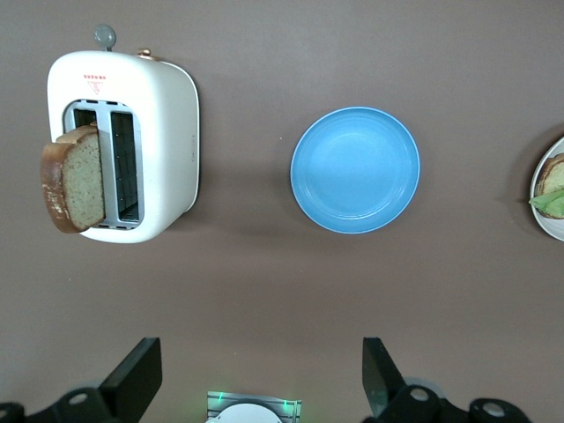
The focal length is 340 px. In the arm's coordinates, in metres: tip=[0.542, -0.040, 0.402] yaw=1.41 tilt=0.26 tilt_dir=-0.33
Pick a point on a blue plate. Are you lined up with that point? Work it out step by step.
Blue plate: pixel (356, 168)
Going straight down, the gripper lands at: (289, 167)
Gap right in the image ≈ 0.107 m
Gap up in the image ≈ -0.002 m
Image right, in the arm's axes = (cos(yaw), sin(yaw)) = (cos(1.41), sin(1.41)) = (0.160, 0.987)
Image up, in the arm's axes = (-sin(yaw), cos(yaw)) = (-0.987, 0.160)
Move = gap right · image right + gap up · image up = 0.107 · (0.160, 0.987) + (-0.002) · (-0.987, 0.160) = (0.019, 0.105) m
New position = tip + move = (0.542, -0.040) + (0.019, 0.105) = (0.561, 0.065) m
Distance to move = √(0.019² + 0.105²) = 0.107 m
Lined up (within 0.02 m)? 0.107 ≥ 0.02, so no
